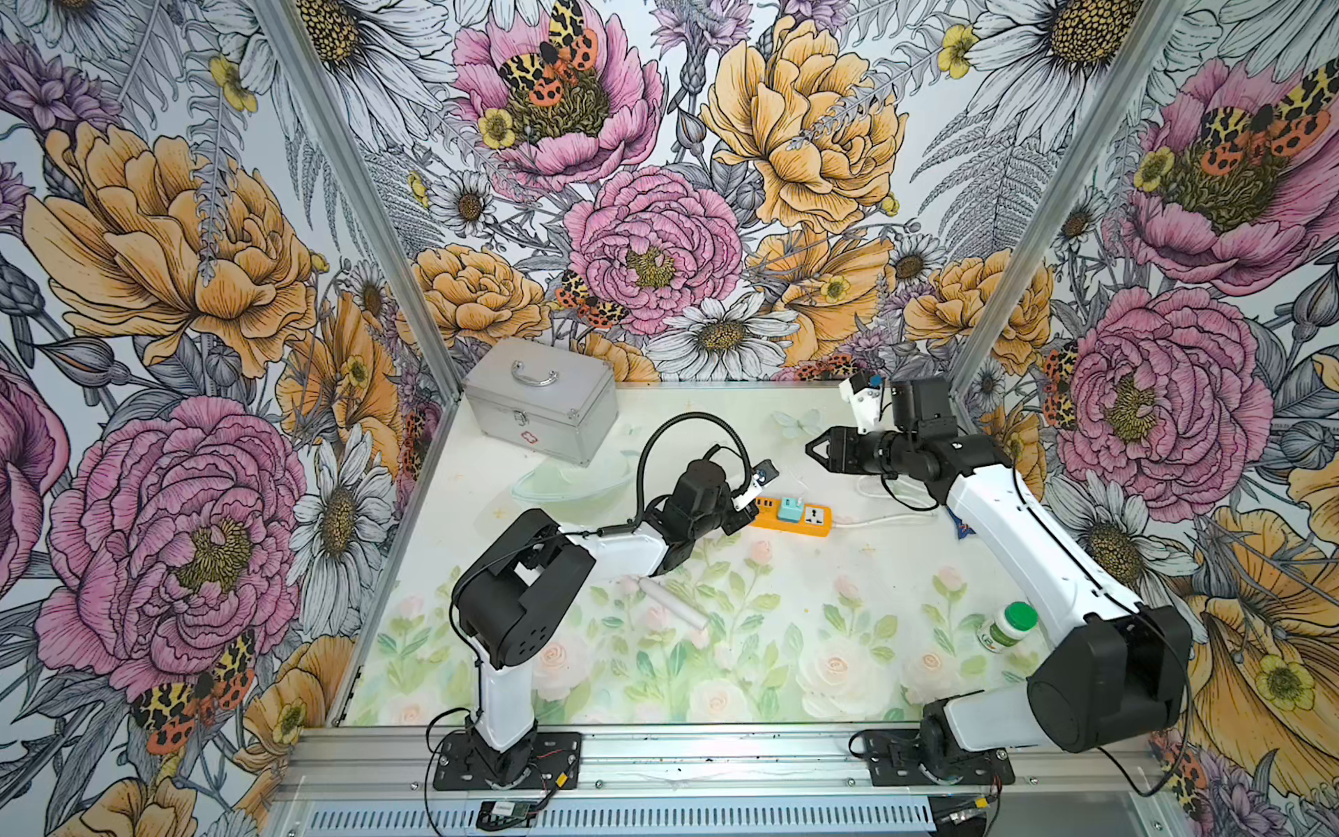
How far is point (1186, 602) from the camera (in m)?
0.71
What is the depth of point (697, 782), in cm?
74.4
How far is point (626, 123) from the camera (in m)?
0.84
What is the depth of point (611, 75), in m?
0.80
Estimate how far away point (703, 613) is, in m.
0.89
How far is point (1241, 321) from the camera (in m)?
0.64
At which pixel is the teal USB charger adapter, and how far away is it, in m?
(791, 512), 0.945 m
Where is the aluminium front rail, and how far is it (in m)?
(647, 782), 0.742 m
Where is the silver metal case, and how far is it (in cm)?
(562, 406), 99.3 cm
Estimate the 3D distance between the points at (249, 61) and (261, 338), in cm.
35.8
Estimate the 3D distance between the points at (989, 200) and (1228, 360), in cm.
45.5
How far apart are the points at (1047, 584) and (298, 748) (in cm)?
99.6
